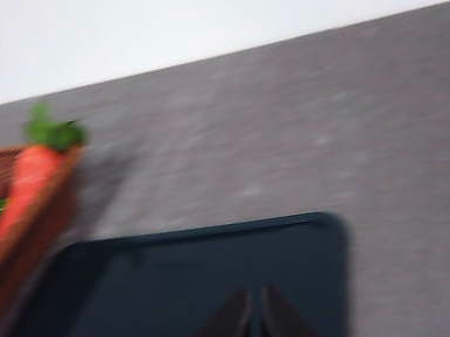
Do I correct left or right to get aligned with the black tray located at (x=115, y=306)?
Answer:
left
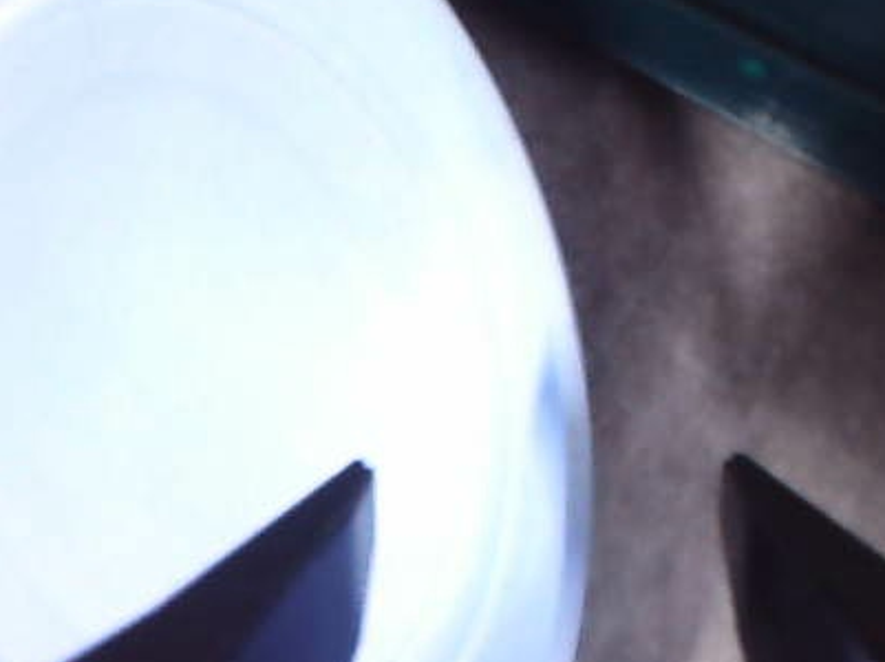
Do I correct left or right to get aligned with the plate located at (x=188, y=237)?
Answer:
left
